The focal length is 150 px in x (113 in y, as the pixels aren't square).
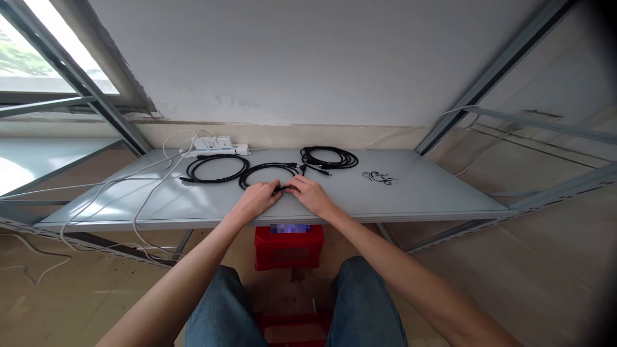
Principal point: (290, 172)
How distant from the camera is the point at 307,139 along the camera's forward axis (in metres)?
0.588

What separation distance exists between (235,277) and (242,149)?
1.794 ft

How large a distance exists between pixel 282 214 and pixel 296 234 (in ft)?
1.140

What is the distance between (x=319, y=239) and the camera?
635mm

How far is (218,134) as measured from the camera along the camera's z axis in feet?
1.889

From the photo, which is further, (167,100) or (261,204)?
(167,100)

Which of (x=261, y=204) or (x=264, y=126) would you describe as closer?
(x=261, y=204)

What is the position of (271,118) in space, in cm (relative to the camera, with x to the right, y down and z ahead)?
(-7.3, -27.1, 57.4)

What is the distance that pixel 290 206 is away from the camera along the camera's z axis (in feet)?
1.165

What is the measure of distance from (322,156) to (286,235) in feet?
1.428

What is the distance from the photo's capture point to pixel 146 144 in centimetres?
56.7

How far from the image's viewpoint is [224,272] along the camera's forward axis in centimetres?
46.1

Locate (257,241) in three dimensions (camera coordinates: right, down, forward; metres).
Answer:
(-0.133, 0.362, 0.605)

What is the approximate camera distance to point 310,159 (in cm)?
52.7

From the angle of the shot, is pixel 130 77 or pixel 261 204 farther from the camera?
pixel 130 77

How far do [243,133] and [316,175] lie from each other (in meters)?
0.350

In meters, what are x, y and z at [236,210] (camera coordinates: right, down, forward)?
(-0.111, 0.102, 0.311)

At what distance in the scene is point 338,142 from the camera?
60.6 cm

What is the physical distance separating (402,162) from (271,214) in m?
0.553

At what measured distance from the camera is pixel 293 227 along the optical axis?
23.69 inches

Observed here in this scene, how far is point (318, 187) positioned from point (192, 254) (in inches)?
10.61
